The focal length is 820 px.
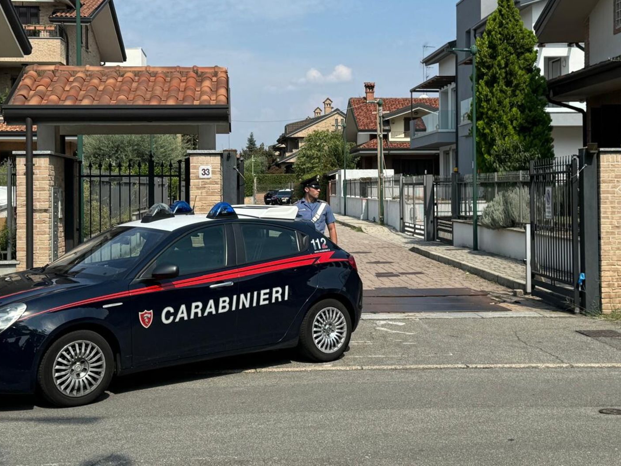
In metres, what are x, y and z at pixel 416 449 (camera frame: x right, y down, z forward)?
(0.72, 1.47, 5.54)

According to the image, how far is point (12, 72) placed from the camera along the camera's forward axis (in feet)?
126

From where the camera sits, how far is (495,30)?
2575 centimetres

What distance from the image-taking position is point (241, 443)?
225 inches

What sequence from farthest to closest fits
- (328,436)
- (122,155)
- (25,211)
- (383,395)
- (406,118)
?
1. (406,118)
2. (122,155)
3. (25,211)
4. (383,395)
5. (328,436)

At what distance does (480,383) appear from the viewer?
7.62 m

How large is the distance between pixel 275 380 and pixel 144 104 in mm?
6158

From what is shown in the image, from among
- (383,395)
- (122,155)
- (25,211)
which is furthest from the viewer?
(122,155)

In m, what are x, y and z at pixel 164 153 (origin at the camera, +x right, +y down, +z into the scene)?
(-7.01, -3.83, 39.18)

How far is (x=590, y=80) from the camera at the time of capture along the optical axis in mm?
20474

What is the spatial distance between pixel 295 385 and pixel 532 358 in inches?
111

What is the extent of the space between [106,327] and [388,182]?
30836 millimetres

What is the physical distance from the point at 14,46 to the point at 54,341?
1223 cm

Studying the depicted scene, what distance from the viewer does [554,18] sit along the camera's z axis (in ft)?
78.7

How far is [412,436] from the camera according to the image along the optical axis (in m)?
5.86

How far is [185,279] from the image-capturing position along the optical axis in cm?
752

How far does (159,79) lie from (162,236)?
6431mm

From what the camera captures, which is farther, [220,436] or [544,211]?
[544,211]

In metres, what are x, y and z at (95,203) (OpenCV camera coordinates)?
(-5.31, -0.73, 20.17)

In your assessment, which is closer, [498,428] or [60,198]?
[498,428]

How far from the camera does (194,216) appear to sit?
8405 millimetres

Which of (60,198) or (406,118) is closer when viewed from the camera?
(60,198)

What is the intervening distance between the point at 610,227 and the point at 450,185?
44.5 ft
